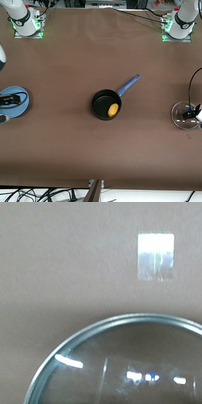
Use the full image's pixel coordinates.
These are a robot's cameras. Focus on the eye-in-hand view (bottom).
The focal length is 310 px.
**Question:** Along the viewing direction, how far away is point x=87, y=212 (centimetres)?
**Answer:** 21 cm.

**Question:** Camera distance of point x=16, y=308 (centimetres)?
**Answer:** 23 cm.

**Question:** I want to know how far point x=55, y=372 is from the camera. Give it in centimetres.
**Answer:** 22 cm.

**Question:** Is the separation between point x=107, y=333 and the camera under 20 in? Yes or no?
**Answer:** Yes.

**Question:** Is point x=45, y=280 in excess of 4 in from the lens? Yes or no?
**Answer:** Yes.

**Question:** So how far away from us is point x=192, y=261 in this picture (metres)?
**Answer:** 0.20 m.

